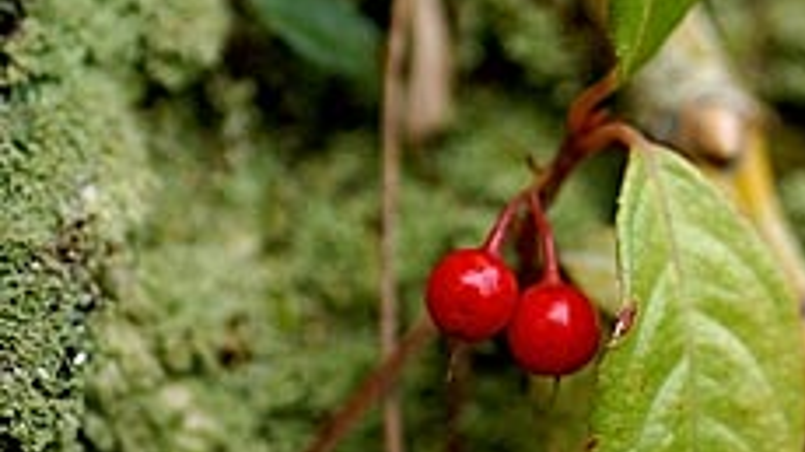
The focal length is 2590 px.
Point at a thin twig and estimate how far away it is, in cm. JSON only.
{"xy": [393, 254], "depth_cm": 22.8}
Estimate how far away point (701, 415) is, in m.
0.197
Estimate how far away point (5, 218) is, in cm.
20.2
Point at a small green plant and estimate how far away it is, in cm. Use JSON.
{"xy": [666, 208], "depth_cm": 19.8}
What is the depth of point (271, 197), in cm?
23.0
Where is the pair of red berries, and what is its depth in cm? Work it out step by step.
Pixel: (516, 310)
Edges: (432, 271), (596, 348)
Apparent size = √((596 - 432)² + (348 - 271)²) = 181 px
True size ≈ 1.4 cm
Distance = focal length × true size / apparent size = 2590 × 1.4 / 181 = 20.0 cm
